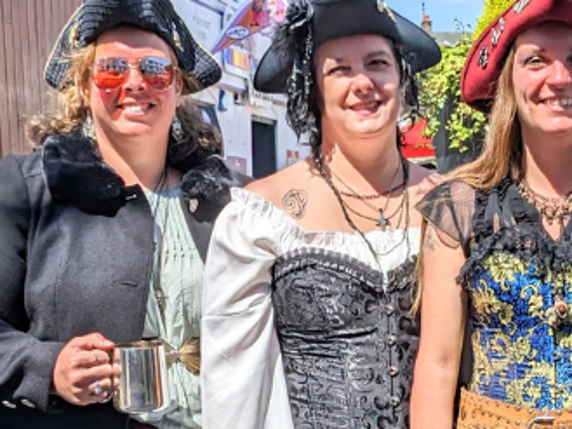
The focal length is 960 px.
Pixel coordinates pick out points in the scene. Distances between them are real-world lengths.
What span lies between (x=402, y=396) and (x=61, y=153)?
2.97ft

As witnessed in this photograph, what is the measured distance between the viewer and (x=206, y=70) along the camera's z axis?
7.98 feet

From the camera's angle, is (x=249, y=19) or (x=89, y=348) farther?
(x=249, y=19)

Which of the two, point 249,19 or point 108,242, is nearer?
point 108,242

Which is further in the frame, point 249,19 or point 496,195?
point 249,19

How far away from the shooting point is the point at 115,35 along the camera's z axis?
7.45 ft

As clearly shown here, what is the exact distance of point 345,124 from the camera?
2070 millimetres

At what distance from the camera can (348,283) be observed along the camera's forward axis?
6.42 ft

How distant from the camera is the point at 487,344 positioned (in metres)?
1.86

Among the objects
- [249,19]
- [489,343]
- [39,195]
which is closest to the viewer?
[489,343]

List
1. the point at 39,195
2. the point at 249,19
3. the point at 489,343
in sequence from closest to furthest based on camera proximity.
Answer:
the point at 489,343, the point at 39,195, the point at 249,19

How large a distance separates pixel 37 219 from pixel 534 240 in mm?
1075

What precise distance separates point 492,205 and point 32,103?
7924mm

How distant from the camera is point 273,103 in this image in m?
15.0

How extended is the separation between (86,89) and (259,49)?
12.2m

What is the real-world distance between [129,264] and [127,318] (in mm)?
117

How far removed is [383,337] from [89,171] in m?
0.74

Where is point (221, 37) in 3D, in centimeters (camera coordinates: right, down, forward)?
(-75, -216, 1202)

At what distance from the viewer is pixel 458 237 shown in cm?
185

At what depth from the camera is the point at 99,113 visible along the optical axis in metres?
2.28

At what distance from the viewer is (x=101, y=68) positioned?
87.9 inches

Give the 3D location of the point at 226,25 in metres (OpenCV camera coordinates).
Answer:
(-0.72, -2.43, 12.62)

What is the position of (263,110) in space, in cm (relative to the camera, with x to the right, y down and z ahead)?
(-31, -162, 1517)
